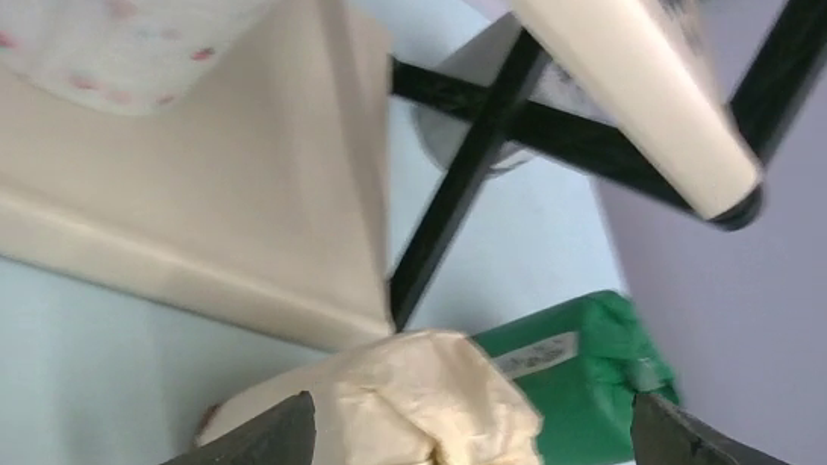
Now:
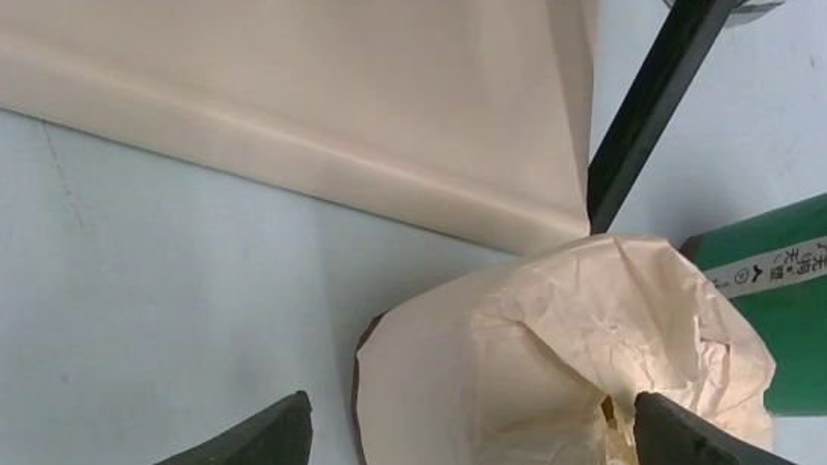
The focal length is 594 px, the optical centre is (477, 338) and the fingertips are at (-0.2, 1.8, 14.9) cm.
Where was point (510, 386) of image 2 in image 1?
[369, 436]
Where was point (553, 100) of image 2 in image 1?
[357, 227]
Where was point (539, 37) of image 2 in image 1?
[347, 178]
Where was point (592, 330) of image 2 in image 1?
[422, 395]
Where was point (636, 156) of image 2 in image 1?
[425, 273]
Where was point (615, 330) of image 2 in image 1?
[436, 395]
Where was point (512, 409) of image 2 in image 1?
[372, 454]
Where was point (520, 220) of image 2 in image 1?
[337, 323]
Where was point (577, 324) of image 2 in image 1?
[412, 391]
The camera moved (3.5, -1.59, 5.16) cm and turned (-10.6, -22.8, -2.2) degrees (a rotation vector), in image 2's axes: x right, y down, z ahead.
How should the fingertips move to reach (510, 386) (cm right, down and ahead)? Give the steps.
In image 1: (369, 436)
Lens distortion: small
Without the rotation = (369, 436) rotated by (10.6, 22.8, 2.2) degrees = (608, 325)
Parallax in x = 608 − 510 = 98 px
Pixels from centre = 608 − 477 = 131 px
Depth = (focal length × move right − pixels from centre × move ahead) / parallax = (594 × 3.5 − 131 × 5.16) / 98 = (2079 − 675.96) / 98 = 1403.04 / 98 = 14.3 cm
Right of the camera = (x − centre x) × depth / focal length = (510 − 477) × 14.3 / 594 = 0.8 cm
Down from the camera = (y − centre y) × depth / focal length = (386 − 338) × 14.3 / 594 = 1.2 cm
From the fingertips = (right, down, depth) − fingertips = (0.8, 1.2, 14.3) − (-0.2, 1.8, 14.9) = (1.0, -0.6, -0.6) cm
If I closed now, would that point be between the fingertips? yes
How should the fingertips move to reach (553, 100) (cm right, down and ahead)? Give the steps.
In image 1: (357, 227)
Lens distortion: small
Without the rotation = (357, 227) rotated by (10.6, 22.8, 2.2) degrees = (604, 106)
Parallax in x = 604 − 553 = 51 px
Pixels from centre = 604 − 477 = 127 px
Depth = (focal length × move right − pixels from centre × move ahead) / parallax = (594 × 3.5 − 127 × 5.16) / 51 = (2079 − 655.32) / 51 = 1423.68 / 51 = 27.9 cm
Right of the camera = (x − centre x) × depth / focal length = (553 − 477) × 27.9 / 594 = 3.6 cm
Down from the camera = (y − centre y) × depth / focal length = (100 − 338) × 27.9 / 594 = -11.2 cm
From the fingertips = (right, down, depth) − fingertips = (3.6, -11.2, 27.9) − (-0.2, 1.8, 14.9) = (3.8, -13.0, 13.0) cm
If I closed now, would that point be between the fingertips? no
